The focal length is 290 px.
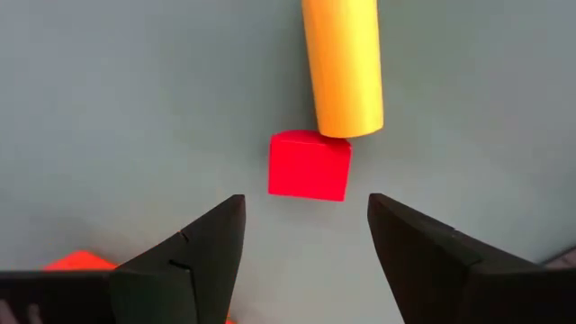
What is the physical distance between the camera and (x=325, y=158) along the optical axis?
14.0 centimetres

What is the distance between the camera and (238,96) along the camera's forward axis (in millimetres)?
153

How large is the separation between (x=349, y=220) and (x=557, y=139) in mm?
111

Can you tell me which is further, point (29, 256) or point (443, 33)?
point (29, 256)

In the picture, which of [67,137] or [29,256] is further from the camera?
[29,256]

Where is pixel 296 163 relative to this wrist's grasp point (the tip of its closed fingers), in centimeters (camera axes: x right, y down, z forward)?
(-0.6, -1.8, 3.3)

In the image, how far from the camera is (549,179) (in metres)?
0.151

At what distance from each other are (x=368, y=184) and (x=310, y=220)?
0.132 feet

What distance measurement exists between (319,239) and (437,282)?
114 mm

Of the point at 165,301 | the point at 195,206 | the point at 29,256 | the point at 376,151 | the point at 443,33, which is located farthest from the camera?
the point at 29,256

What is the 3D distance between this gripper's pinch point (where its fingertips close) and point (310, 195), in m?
0.038

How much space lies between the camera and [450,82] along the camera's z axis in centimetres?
14.0

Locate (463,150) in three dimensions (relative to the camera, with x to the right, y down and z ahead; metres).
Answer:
(0.092, -0.006, 0.151)

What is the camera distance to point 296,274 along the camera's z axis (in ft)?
0.628

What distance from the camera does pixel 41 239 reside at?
20.5 cm

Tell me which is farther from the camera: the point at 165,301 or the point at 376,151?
the point at 376,151

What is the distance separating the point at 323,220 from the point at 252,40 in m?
0.106

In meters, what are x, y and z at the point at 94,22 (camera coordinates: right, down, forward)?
(-0.097, -0.071, 0.147)

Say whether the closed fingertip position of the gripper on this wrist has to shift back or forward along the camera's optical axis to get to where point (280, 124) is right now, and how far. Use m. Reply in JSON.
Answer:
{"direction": "forward", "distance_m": 0.047}

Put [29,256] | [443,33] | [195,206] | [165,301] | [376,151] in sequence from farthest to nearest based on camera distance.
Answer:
[29,256], [195,206], [376,151], [443,33], [165,301]

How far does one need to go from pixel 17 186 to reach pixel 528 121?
30.0 cm

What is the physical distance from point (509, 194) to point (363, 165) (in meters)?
0.080

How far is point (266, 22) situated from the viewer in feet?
0.455

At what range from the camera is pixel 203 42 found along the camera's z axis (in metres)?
0.145

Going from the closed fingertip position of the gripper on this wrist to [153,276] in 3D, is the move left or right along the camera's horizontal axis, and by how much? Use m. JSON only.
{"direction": "left", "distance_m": 0.031}

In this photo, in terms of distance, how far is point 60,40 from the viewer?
0.153 m

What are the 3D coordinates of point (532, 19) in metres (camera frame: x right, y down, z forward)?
(0.107, -0.062, 0.127)
